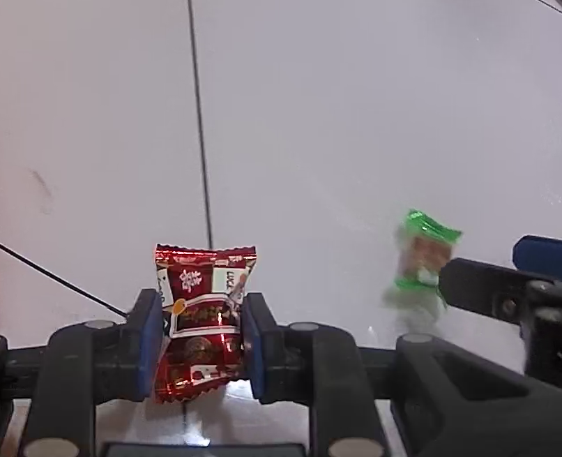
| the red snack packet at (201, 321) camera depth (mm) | 149 |
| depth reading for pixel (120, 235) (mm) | 227 |
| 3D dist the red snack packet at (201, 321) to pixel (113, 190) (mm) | 113 |
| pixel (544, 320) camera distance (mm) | 134 |
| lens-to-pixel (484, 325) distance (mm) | 244 |
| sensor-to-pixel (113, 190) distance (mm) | 237 |
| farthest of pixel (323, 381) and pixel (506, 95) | pixel (506, 95) |
